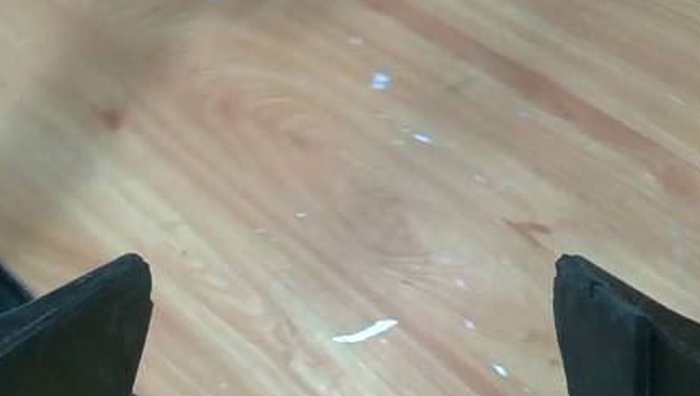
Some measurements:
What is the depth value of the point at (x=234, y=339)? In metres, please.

Around 0.392 m.

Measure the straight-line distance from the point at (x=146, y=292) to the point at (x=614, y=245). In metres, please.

~0.254 m

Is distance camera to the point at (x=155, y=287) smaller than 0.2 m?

nope

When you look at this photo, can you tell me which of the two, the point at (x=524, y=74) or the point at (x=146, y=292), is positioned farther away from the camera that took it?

That would be the point at (x=524, y=74).

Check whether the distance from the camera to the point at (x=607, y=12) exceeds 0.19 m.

yep

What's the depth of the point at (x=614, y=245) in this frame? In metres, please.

Somewhere near 0.337 m.

